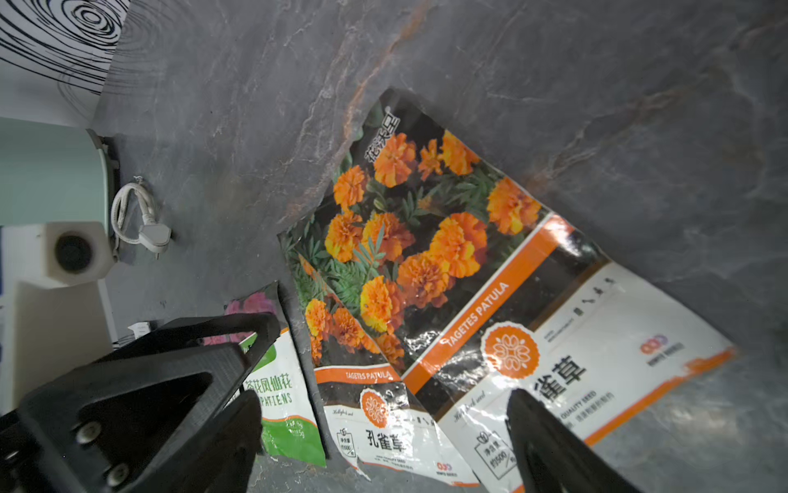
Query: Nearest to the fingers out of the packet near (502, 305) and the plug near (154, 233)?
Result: the packet
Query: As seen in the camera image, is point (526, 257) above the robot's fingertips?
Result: yes
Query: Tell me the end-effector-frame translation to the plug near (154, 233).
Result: 29.0 cm left, 5.2 cm down, 24.7 cm forward
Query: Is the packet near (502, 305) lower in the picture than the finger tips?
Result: no
